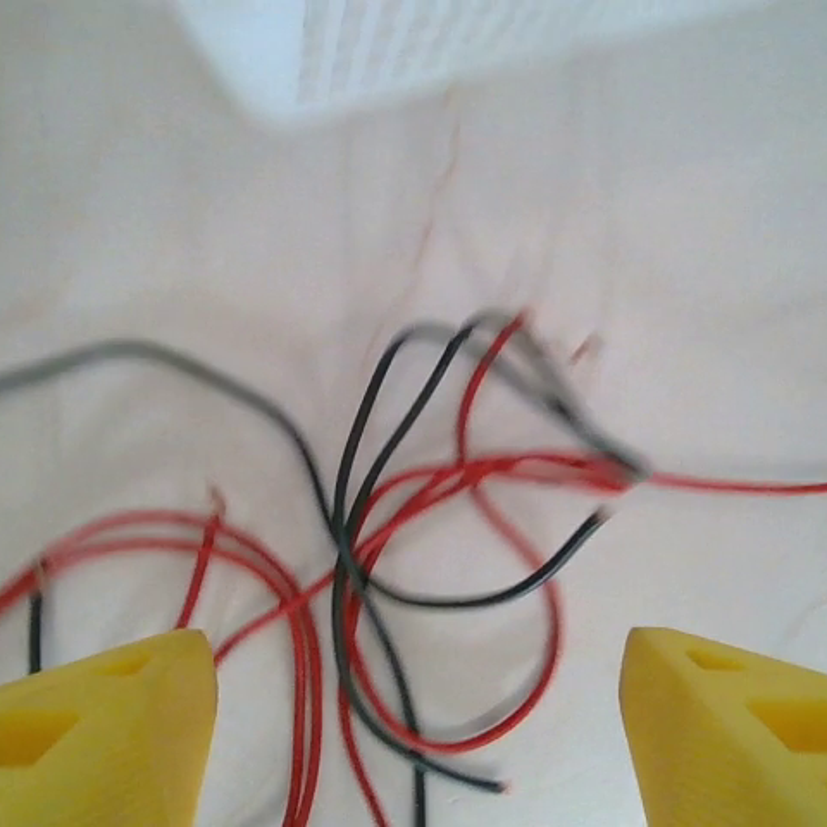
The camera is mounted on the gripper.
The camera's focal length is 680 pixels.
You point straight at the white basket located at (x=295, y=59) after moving 3.3 cm left and 7.9 cm up.
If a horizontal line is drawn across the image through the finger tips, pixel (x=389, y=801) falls below it.
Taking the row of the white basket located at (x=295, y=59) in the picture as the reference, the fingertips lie below it.
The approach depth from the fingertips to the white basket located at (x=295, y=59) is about 14.1 cm.
